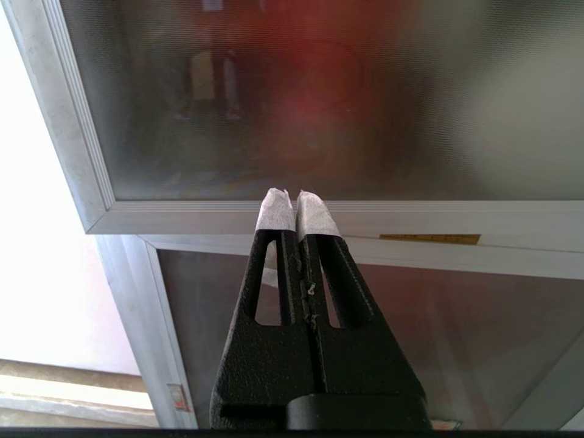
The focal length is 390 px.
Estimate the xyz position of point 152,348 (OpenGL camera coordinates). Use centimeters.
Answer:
(-19.0, -17.6, -51.8)

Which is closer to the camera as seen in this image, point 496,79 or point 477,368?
point 496,79

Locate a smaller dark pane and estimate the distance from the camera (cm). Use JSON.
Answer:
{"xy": [477, 340], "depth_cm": 47.0}

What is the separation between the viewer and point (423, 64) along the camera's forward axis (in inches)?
11.55

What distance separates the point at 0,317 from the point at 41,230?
1.210 feet

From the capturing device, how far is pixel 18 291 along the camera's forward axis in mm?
815

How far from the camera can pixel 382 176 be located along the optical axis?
0.350m

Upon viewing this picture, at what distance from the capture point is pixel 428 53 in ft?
0.947

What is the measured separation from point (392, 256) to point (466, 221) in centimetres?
7.0

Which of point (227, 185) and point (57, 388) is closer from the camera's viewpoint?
point (227, 185)

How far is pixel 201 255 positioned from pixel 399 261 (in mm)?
200

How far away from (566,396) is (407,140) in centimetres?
45.3

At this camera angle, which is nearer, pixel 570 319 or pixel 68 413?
pixel 570 319

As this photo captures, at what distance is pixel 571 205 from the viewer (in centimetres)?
35.9

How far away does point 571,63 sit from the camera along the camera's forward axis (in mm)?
290

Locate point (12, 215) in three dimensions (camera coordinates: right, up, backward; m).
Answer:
(-0.517, 0.006, -0.681)

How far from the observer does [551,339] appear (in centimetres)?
46.2

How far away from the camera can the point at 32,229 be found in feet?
2.294
